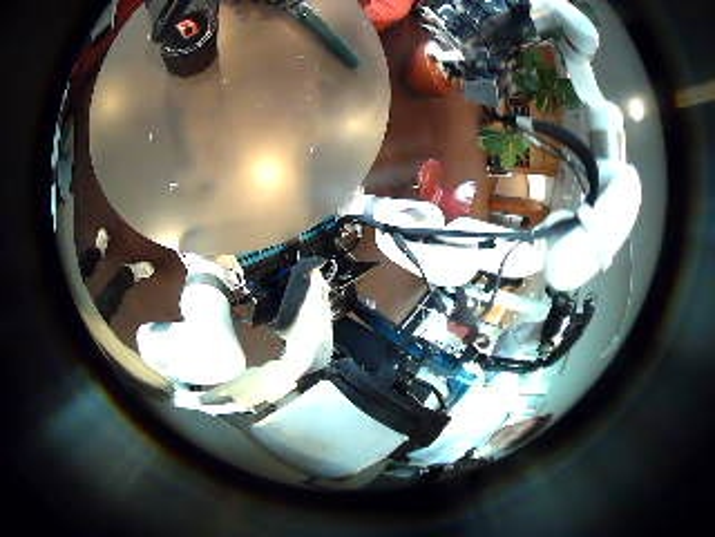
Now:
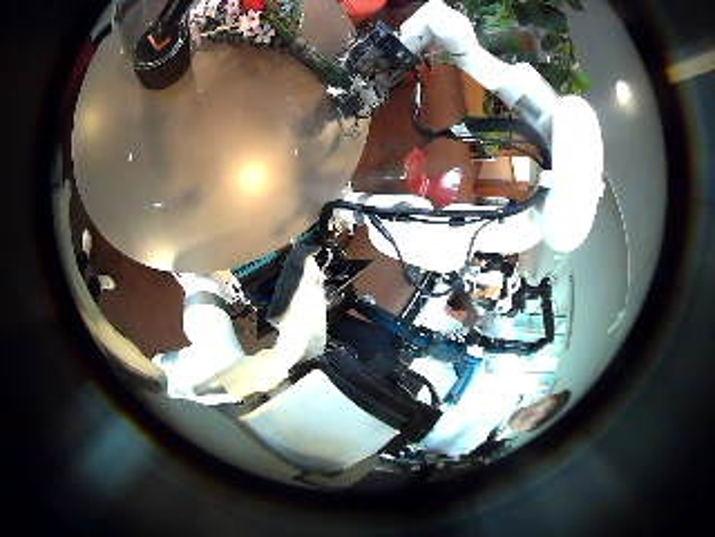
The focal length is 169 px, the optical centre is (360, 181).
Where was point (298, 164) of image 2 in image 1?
[314, 163]
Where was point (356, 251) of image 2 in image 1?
[362, 253]
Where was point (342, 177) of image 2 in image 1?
[356, 180]
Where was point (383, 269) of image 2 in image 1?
[386, 273]
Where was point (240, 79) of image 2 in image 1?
[264, 74]
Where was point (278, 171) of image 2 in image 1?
[293, 165]
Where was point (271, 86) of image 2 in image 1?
[294, 83]
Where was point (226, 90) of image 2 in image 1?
[250, 84]
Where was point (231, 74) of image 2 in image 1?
[256, 69]
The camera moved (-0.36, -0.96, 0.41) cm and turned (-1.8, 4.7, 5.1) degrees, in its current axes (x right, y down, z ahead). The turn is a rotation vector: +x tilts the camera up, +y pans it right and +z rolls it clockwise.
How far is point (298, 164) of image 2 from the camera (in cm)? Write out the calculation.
In image 1: (314, 163)
Lens distortion: small
With the camera's turn undone = (314, 163) rotated by (1.8, -4.7, -5.1) degrees = (297, 162)
Shift in y = 162 − 164 = -2 px, too small to triangulate
Estimated depth ≈ 38.7 cm
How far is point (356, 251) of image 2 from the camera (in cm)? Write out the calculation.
In image 1: (362, 253)
Lens distortion: small
With the camera's turn undone = (362, 253) rotated by (1.8, -4.7, -5.1) degrees = (354, 247)
Shift in y = 247 − 251 = -4 px, too small to triangulate
Estimated depth ≈ 161.3 cm
